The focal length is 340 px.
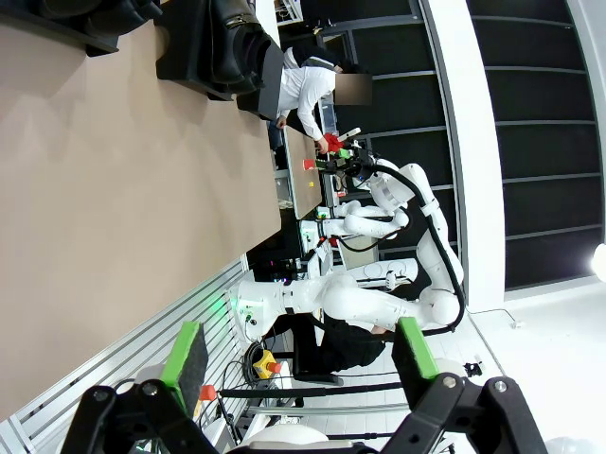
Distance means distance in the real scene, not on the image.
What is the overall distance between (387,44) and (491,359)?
388.7 cm

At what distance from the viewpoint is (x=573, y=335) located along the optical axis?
2735 millimetres

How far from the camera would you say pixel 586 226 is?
349.9 centimetres

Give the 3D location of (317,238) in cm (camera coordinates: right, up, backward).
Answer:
(10.8, -4.5, -234.7)

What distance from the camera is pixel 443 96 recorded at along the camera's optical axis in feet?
12.360

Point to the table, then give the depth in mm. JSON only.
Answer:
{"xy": [115, 189], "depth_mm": 427}

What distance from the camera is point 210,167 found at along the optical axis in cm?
74.2

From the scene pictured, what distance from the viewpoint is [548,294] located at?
363.4cm

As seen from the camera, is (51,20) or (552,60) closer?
(51,20)

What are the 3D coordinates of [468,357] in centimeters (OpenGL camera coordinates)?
(168.8, -127.7, -304.7)

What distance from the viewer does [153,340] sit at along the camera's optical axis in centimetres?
67.1

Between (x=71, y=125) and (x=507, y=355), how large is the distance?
3721 millimetres

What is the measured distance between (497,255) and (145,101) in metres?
4.285

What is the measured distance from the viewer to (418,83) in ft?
12.824

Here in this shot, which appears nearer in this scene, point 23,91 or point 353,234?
point 23,91

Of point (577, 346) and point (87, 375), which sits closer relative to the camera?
point (87, 375)

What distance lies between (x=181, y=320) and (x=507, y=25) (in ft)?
15.284

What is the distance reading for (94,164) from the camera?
387 mm
